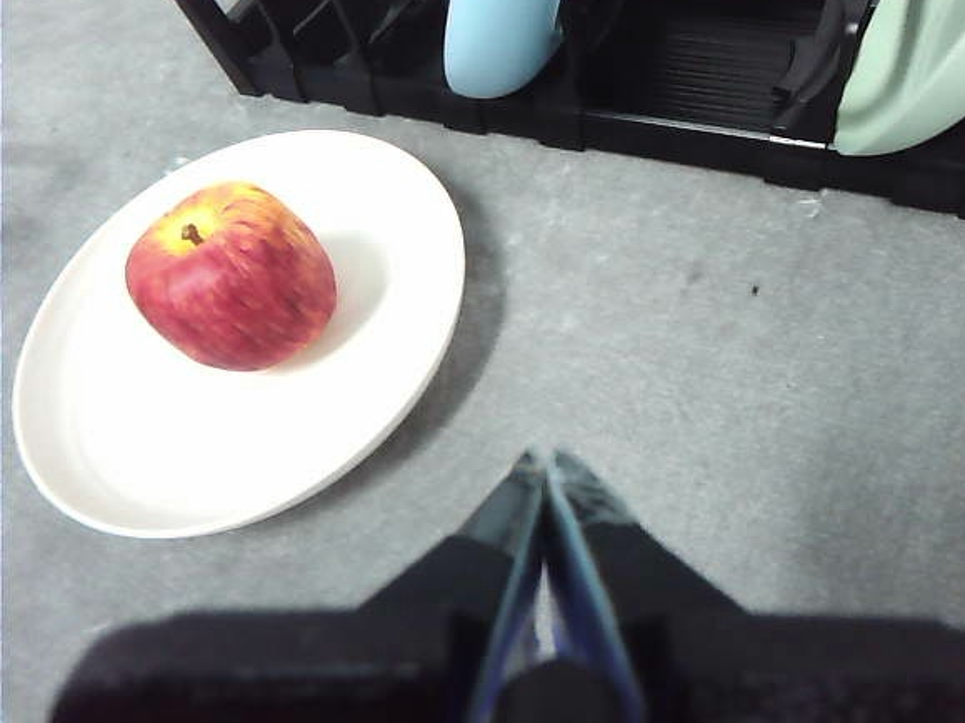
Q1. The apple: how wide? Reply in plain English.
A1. 2.7 inches wide.

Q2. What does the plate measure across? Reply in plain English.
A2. 7.7 inches

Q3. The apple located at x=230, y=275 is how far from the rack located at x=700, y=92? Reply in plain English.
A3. Just about 8.8 inches.

